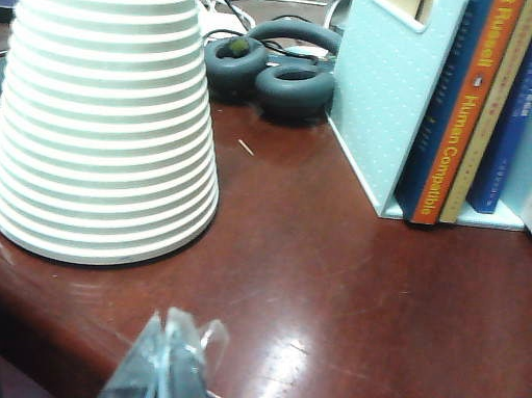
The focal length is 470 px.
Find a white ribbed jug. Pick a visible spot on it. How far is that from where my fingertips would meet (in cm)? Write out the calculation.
Where the fingertips would meet: pixel (161, 338), depth ≈ 9.5 cm
White ribbed jug: pixel (102, 179), depth ≈ 28.4 cm
Forward = object depth − fingertip depth = 28.4 − 9.5 = 18.9 cm
Right of the fingertips ≈ -5.4 cm
Down from the fingertips ≈ -2.0 cm
Distance = √(forward² + right² + down²) = √(18.9² + (-5.4)² + (-2.0)²) = 19.8 cm
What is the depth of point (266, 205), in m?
0.38
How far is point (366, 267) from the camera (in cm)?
32.9
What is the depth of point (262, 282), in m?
0.30
